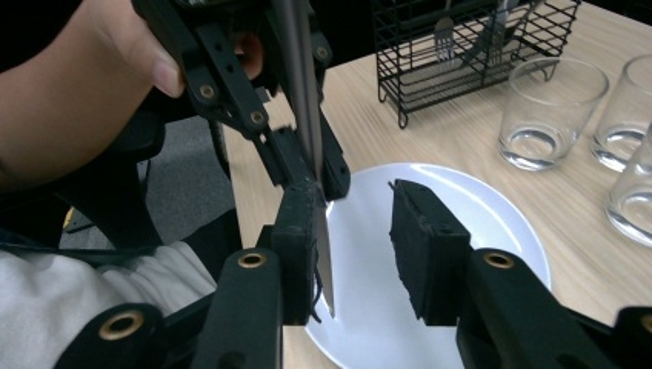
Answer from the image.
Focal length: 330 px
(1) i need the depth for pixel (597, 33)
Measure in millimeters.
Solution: Roughly 467 mm
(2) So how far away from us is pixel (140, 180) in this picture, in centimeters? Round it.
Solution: Roughly 141 cm
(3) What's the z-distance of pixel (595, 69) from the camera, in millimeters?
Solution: Roughly 287 mm
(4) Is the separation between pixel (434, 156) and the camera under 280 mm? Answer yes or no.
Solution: No
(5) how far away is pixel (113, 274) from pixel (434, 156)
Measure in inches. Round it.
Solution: Roughly 14 in
